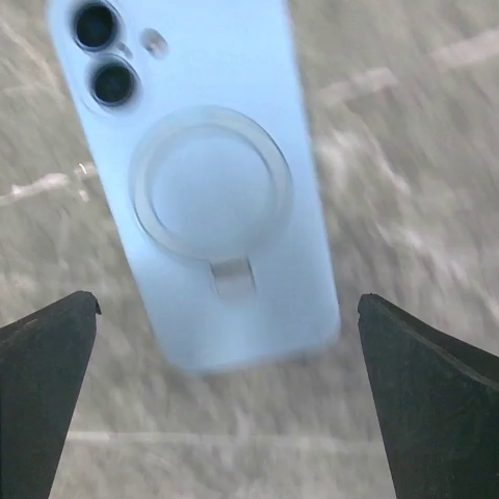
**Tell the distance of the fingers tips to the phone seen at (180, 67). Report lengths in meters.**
0.079 meters

